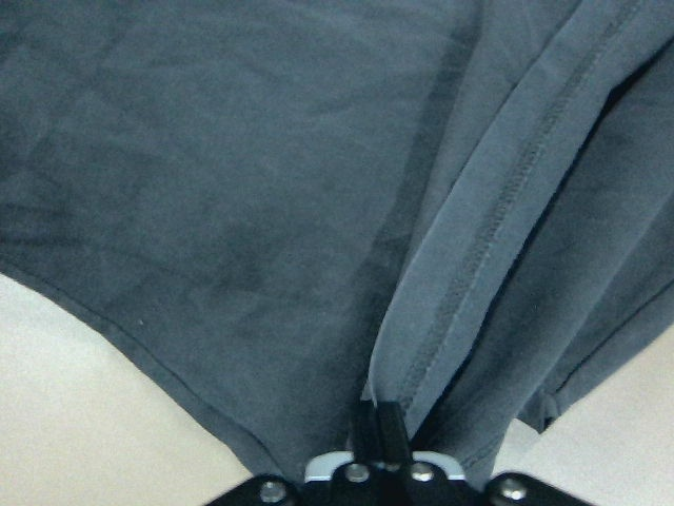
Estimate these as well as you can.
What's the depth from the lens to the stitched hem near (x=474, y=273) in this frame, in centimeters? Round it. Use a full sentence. In this image, the depth of the stitched hem near (x=474, y=273) is roughly 15 centimeters.
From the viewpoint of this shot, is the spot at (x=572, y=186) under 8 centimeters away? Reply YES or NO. NO
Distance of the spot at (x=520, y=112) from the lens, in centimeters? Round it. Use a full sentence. Seen from the camera, the spot at (x=520, y=112) lies at a depth of 16 centimeters.
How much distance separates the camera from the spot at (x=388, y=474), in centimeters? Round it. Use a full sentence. The z-distance from the camera to the spot at (x=388, y=474) is 11 centimeters.
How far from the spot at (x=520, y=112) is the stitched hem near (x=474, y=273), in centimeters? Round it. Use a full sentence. Taking depth into account, the stitched hem near (x=474, y=273) and the spot at (x=520, y=112) are 6 centimeters apart.
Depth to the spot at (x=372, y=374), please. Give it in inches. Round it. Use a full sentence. Relative to the camera, the spot at (x=372, y=374) sits at a depth of 6 inches.
